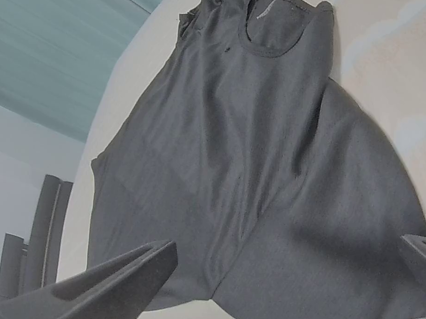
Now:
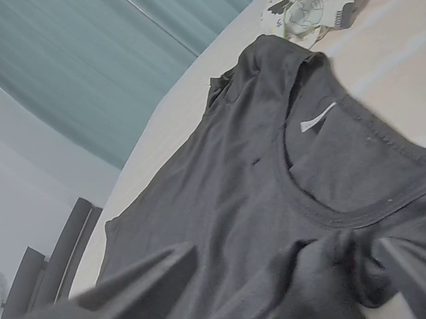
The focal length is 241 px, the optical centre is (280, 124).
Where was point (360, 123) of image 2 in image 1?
[290, 7]
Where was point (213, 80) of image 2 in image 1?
[182, 15]
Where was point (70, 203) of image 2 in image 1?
[38, 182]
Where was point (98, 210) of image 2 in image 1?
[68, 183]
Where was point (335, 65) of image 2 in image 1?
out of view
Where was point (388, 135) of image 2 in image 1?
[305, 7]
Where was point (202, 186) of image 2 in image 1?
[186, 81]
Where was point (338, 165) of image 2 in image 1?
[279, 28]
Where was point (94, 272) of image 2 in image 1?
[84, 212]
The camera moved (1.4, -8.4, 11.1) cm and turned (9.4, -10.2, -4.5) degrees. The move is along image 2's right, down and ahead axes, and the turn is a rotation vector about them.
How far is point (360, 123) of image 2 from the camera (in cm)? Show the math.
Same point in image 1: (290, 7)
Lens distortion: too large to triangulate
Depth by eye ≈ 15.1 cm
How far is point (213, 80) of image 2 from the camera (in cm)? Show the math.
Same point in image 1: (182, 15)
Lens distortion: too large to triangulate
Depth by eye ≈ 41.6 cm
